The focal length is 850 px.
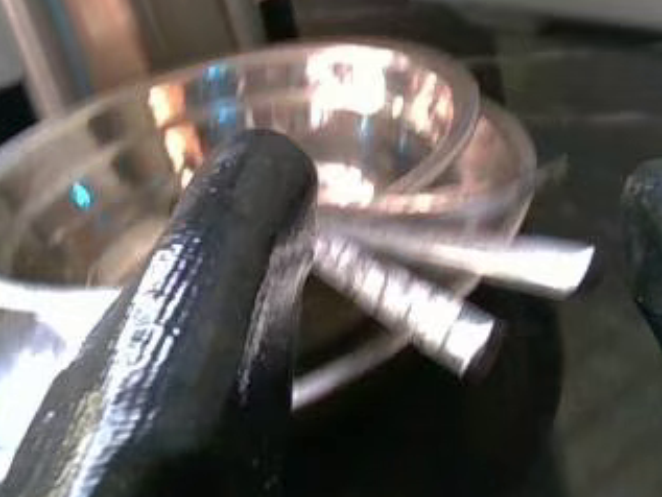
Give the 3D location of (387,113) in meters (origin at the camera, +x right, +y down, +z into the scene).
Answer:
(0.018, -0.043, 0.258)

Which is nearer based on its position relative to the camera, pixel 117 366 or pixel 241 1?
pixel 117 366

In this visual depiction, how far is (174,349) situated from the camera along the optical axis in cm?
6.2

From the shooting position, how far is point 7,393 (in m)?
0.23

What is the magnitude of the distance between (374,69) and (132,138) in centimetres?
8.4

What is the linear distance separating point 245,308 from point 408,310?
0.11 metres

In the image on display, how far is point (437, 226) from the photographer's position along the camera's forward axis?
181mm

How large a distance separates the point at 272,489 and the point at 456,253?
0.354ft

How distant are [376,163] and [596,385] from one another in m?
0.09

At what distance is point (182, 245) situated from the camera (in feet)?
0.23

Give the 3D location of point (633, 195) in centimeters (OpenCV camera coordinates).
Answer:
(3.4, -0.6, 9.2)

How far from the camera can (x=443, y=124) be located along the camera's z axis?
0.23 m

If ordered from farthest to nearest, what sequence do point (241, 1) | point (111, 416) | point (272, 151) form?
point (241, 1)
point (272, 151)
point (111, 416)

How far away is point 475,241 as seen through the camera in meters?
0.18

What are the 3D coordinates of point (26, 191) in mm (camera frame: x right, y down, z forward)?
(-90, -17, 249)

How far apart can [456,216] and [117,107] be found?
0.14 metres

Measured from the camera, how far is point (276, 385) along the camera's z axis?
0.07 metres

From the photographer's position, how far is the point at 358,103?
270 mm

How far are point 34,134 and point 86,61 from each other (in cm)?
10.6

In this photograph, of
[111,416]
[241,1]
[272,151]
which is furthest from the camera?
[241,1]

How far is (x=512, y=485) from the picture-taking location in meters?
0.18
